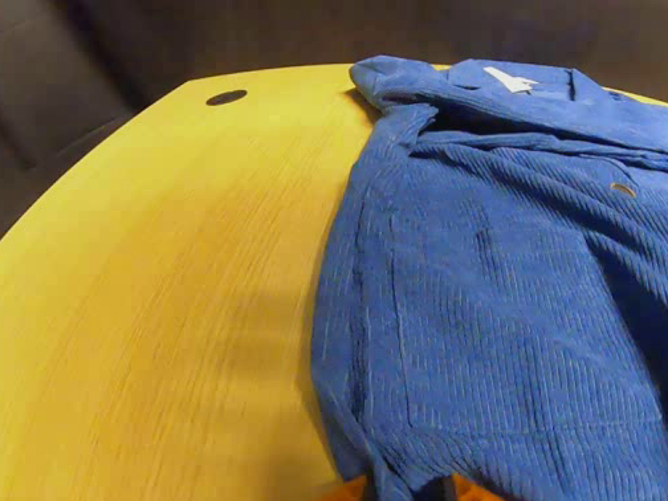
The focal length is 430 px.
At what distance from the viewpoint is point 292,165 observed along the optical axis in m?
0.311

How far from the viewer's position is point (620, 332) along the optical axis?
15.4 cm

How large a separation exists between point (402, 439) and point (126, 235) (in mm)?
244

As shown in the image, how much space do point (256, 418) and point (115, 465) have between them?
0.074 meters

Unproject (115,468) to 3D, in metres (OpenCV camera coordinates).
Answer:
(-0.103, 0.100, 0.147)

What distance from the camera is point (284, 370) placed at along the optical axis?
0.175 metres

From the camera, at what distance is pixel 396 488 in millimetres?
117

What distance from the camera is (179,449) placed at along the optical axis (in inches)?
5.96

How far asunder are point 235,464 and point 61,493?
99mm

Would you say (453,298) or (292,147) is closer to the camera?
(453,298)

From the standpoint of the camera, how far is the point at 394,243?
214 mm

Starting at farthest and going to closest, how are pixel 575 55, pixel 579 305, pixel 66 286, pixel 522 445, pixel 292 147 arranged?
1. pixel 575 55
2. pixel 292 147
3. pixel 66 286
4. pixel 579 305
5. pixel 522 445

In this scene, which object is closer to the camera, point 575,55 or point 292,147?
point 292,147

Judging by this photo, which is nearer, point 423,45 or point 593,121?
point 593,121

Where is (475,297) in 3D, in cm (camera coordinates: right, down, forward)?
(6.2, 2.3, 17.9)

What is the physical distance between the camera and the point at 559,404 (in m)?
0.131

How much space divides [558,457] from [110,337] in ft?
0.740

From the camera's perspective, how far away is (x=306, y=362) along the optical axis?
176 mm

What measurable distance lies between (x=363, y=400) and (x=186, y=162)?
29.0 centimetres

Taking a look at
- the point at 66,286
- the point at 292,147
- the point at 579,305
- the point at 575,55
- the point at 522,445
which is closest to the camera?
the point at 522,445

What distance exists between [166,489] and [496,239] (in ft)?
0.686

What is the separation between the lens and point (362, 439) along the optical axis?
0.440 feet

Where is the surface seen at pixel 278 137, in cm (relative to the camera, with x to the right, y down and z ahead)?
(-4.9, -11.2, 35.4)
